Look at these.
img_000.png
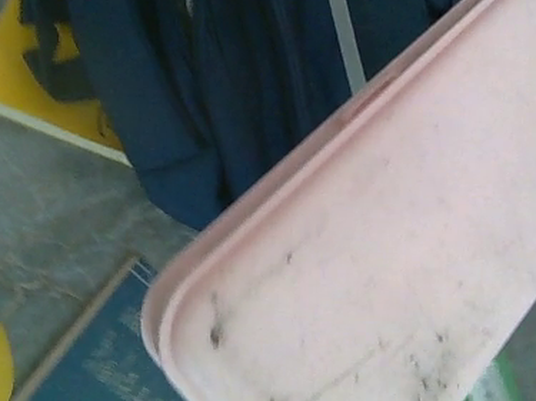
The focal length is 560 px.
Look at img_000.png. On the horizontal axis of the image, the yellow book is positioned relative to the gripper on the left.
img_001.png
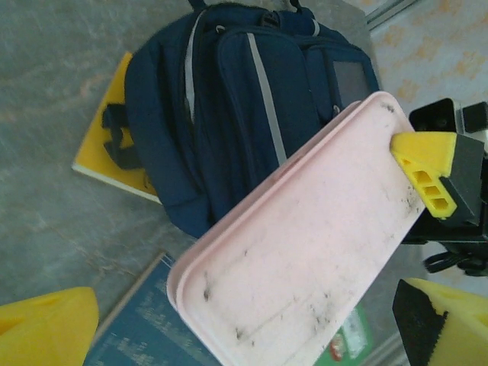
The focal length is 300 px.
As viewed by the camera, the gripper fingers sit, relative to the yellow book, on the right.
